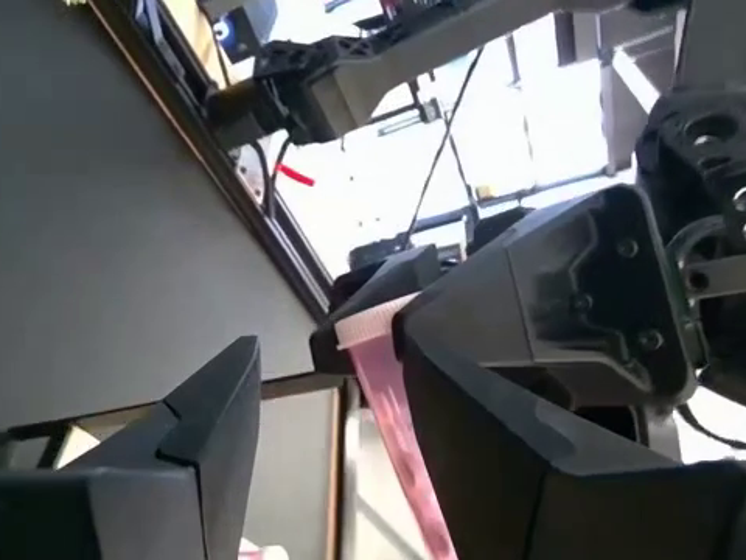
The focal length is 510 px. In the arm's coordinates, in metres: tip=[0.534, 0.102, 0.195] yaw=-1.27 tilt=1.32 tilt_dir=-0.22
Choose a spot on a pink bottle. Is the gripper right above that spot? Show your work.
Pink bottle: at (364, 329)
Spot straight below the gripper: (346, 362)
Offset right in the image ≈ 0.004 m
Offset up in the image ≈ 0.009 m
Image right, in the arm's axes = (cos(yaw), sin(yaw)) = (cos(-1.27), sin(-1.27)) = (0.296, -0.955)
Image up, in the arm's axes = (-sin(yaw), cos(yaw)) = (0.955, 0.296)
Move = offset right * image right + offset up * image up = 0.004 * (0.296, -0.955) + 0.009 * (0.955, 0.296) = (0.010, -0.001) m
New position = tip + move = (0.534, 0.102) + (0.010, -0.001) = (0.544, 0.101) m
Distance to move = sqrt(0.010^2 + (-0.001)^2) = 0.010 m
Lined up (within 0.02 m)? 0.010 < 0.02, so yes
